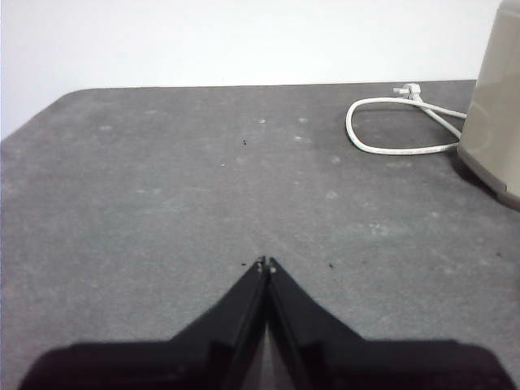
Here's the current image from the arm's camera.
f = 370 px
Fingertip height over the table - 4.8 inches
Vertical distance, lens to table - 8.5 inches
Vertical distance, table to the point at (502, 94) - 4.1 inches
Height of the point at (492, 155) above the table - 1.9 inches
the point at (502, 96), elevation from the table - 4.1 inches
